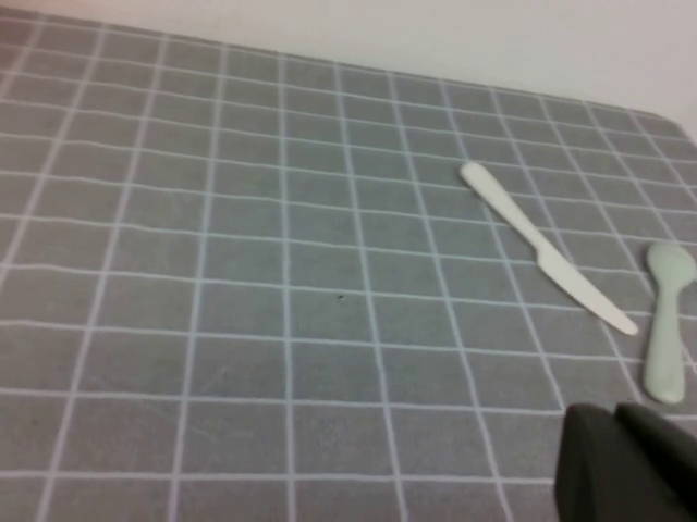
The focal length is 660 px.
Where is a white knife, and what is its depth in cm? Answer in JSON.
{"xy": [543, 247], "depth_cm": 47.9}
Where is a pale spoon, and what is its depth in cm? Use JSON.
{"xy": [665, 326], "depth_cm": 45.0}
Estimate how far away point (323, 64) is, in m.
0.60
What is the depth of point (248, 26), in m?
0.58
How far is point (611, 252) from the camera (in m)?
0.51
